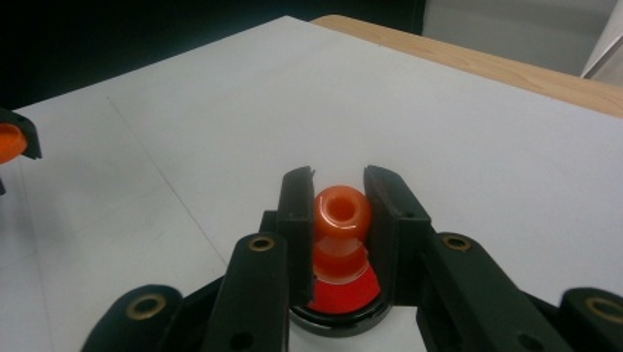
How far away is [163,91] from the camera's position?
1.182 ft

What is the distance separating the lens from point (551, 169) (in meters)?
0.219

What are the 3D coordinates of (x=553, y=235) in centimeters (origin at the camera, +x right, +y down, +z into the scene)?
(13.9, 3.4, 18.2)

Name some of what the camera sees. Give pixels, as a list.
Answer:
- small orange stamp (341, 213)

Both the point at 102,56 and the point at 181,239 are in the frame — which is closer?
the point at 181,239

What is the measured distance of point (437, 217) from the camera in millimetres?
199

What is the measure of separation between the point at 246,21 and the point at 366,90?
0.419m

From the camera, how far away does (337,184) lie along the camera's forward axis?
229 mm

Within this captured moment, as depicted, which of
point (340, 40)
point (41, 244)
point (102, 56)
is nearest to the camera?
point (41, 244)

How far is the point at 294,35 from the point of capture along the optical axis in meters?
0.447

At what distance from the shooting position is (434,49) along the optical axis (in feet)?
1.366

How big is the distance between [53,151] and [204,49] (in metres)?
0.232

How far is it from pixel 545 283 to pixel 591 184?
9.2cm

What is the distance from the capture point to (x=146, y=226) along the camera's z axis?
0.712 ft

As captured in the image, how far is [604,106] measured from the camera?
11.59 inches

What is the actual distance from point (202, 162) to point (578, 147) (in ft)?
0.944

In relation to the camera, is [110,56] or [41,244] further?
[110,56]

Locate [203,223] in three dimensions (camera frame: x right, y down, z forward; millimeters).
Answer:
(-72, 32, 214)
